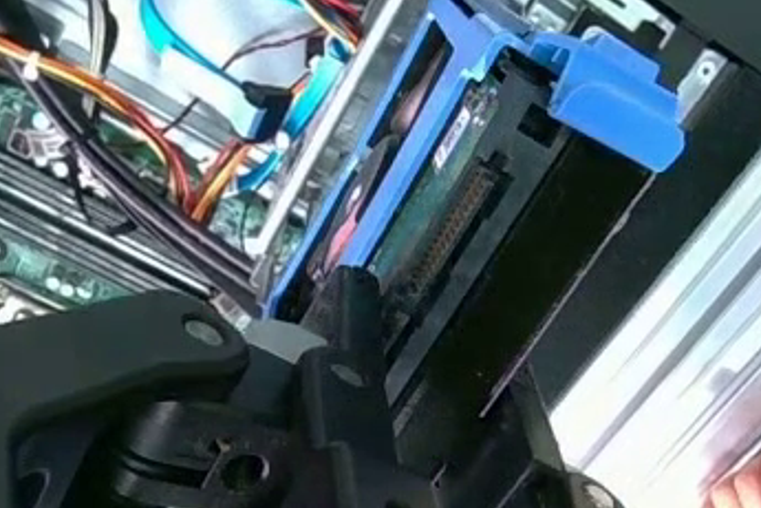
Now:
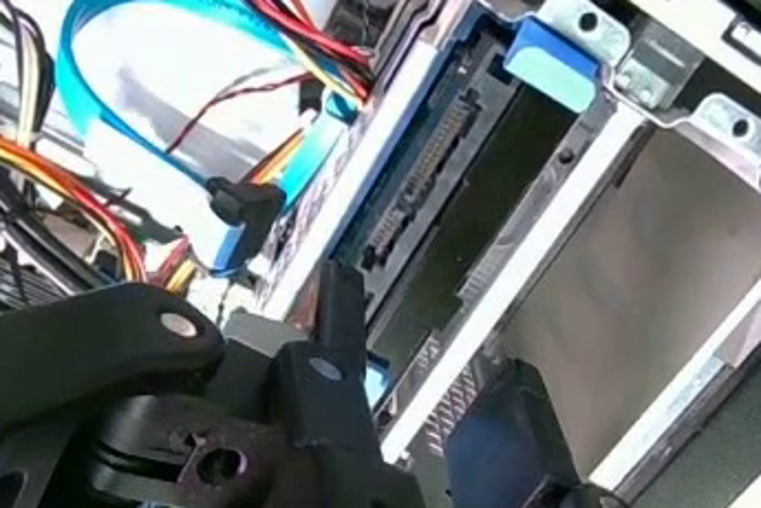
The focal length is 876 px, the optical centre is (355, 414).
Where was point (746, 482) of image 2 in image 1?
[627, 308]
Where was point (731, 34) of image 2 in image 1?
out of view
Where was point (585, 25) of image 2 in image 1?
out of view
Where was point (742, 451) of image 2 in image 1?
[623, 284]
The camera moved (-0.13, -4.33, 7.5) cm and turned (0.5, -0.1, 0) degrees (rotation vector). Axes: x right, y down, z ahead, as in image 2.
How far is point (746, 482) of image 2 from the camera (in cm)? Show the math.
Match in image 1: (627, 308)
Lens distortion: small
With the camera's turn undone = (627, 308) rotated by (-0.5, 0.1, 0) degrees = (628, 316)
Disparity in y = 316 - 482 = -166 px
Pixels from centre = 316 - 414 = -98 px
Depth = (focal length * move down - pixels from centre * move ahead) / disparity = (876 * (-4.33) - (-98) * 7.5) / (-166) = (-3793.08 - (-735)) / (-166) = -3058.08 / (-166) = 18.4 cm
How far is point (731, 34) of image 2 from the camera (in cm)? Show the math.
Match in image 1: out of view, so can't triangulate
Estimated depth ≈ 14.4 cm
